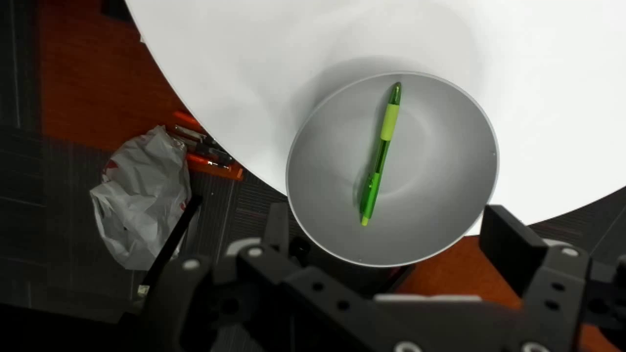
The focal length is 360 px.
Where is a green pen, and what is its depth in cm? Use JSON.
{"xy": [372, 182], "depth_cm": 32.3}
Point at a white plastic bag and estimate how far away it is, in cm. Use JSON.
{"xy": [142, 194], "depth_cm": 89.7}
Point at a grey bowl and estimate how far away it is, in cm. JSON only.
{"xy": [440, 172], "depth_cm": 33.8}
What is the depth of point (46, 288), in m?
1.352
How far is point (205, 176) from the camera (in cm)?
116.2
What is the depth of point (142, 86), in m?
1.045
